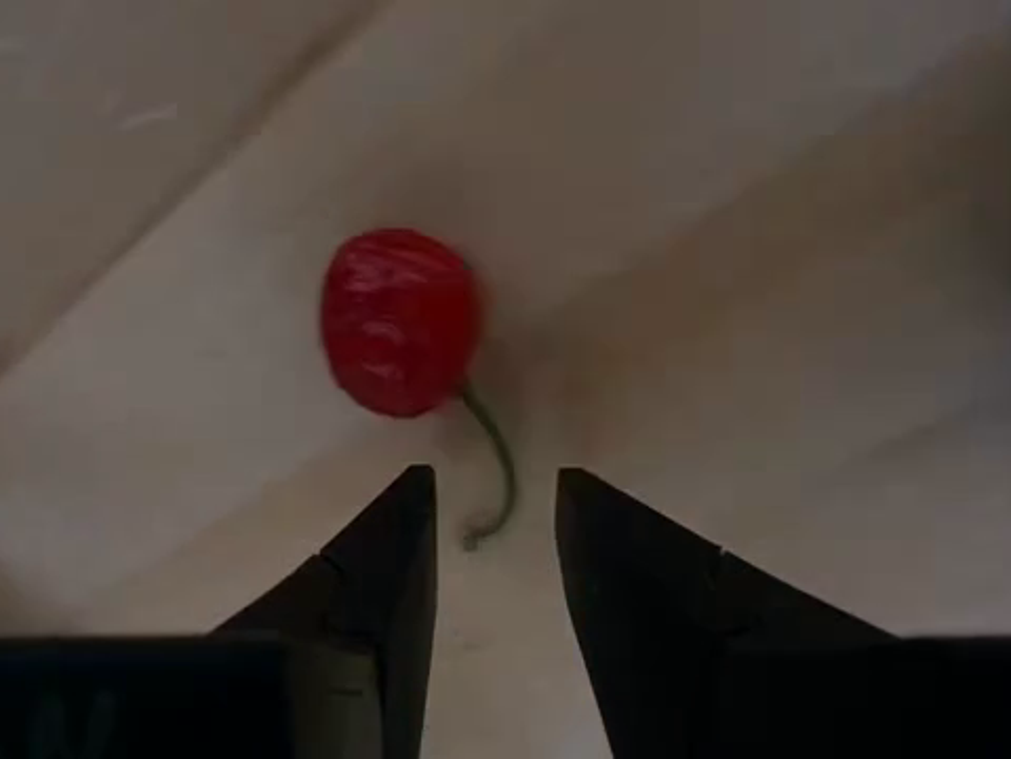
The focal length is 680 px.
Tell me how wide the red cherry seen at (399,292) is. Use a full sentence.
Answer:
The width of the red cherry seen at (399,292) is 2.3 cm.
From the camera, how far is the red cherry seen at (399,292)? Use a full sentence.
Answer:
The red cherry seen at (399,292) is at a depth of 9.3 cm.
